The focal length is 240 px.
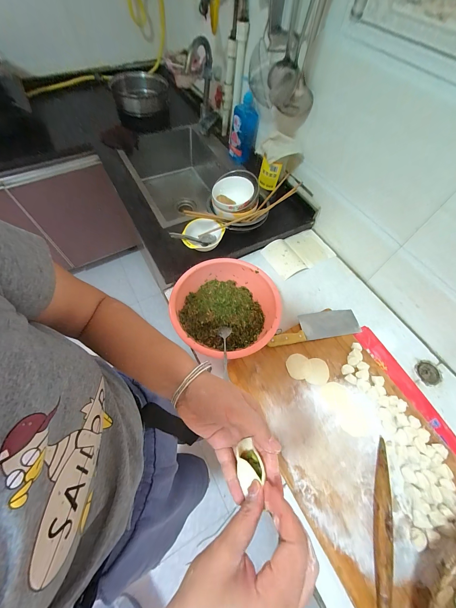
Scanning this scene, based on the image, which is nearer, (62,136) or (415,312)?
(415,312)

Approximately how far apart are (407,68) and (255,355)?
0.749m

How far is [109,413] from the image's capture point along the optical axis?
0.297m

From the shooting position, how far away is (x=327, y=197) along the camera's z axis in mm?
824

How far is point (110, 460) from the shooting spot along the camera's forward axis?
286mm

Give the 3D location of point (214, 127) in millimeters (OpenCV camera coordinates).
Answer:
(-58, -787, 1053)

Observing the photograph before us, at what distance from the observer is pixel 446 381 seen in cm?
64.9

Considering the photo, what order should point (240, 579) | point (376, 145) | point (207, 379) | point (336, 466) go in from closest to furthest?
1. point (240, 579)
2. point (207, 379)
3. point (336, 466)
4. point (376, 145)

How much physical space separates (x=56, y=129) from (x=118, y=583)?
5.313 feet

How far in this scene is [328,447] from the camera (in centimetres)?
54.1

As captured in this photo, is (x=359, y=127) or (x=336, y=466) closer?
(x=336, y=466)

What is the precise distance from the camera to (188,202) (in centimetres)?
113.4

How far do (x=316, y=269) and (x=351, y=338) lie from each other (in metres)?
0.252

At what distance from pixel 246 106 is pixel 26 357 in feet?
3.206

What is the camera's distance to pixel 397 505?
1.629 feet

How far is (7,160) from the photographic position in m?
1.055

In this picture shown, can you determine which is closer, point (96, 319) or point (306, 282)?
point (96, 319)

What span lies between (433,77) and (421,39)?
0.137 metres

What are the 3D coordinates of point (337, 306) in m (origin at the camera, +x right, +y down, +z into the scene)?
(0.340, 0.007, 0.734)

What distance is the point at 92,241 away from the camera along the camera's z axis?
1454mm

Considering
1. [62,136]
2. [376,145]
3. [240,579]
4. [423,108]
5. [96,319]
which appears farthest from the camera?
[62,136]

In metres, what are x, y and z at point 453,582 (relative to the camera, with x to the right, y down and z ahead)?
(0.359, 0.443, 0.377)

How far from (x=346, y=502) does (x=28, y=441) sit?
0.601m
